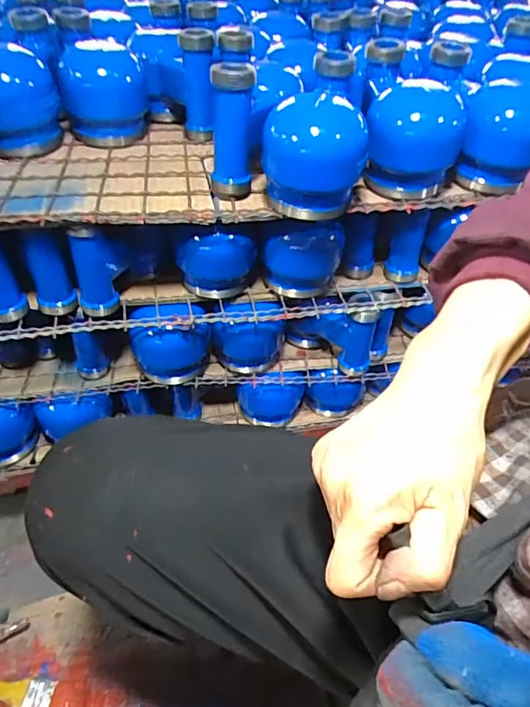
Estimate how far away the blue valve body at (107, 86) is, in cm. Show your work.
Edges: (102, 39), (102, 148)
Actual size ~ 12.7 cm
Size in the image = 148 - 39 = 109 px
Focal length ~ 490 px
Distance from the camera = focal length * actual size / size in the image = 490 * 12.7 / 109 = 57.1 cm
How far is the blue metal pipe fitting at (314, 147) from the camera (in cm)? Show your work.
Edges: (317, 89), (316, 220)
Actual size ~ 12.2 cm
Size in the image = sqrt((317 - 316)**2 + (220 - 89)**2) = 131 px
Distance from the camera = focal length * actual size / size in the image = 490 * 12.2 / 131 = 45.6 cm
